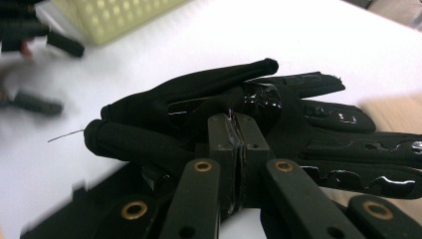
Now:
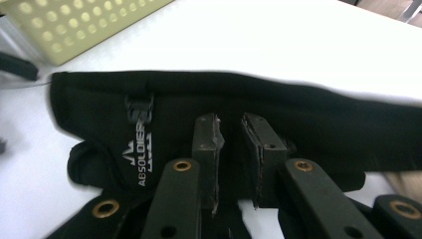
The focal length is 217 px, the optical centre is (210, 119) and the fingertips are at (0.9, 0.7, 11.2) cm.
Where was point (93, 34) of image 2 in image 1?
[129, 20]
